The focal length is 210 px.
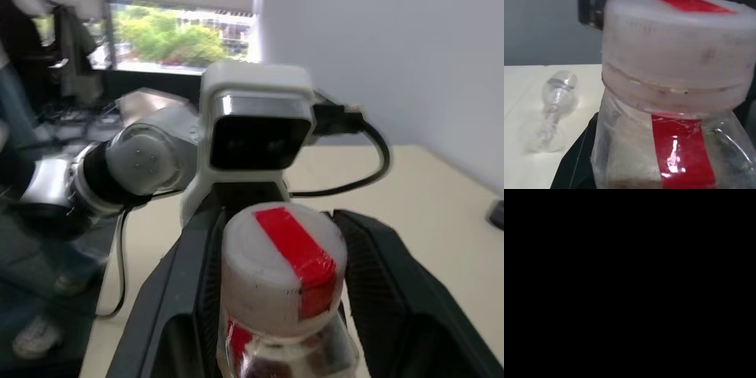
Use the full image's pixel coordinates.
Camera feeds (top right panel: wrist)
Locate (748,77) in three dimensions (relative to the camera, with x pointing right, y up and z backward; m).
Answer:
(0.036, 0.005, -0.062)

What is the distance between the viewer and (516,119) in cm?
40.0

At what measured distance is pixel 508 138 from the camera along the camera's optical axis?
14.13 inches

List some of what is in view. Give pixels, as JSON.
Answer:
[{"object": "clear wine glass", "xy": [554, 106]}]

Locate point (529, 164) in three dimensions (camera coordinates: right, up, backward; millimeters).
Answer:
(-149, -104, -316)

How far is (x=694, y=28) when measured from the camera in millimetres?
60

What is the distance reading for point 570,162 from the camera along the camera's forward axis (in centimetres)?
6.4

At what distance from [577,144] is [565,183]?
13 millimetres

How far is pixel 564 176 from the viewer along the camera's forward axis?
0.062 metres

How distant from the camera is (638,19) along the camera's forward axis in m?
0.062

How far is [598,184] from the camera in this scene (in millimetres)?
61

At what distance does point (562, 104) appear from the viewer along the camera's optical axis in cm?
42.0

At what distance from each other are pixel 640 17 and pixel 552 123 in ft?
1.173
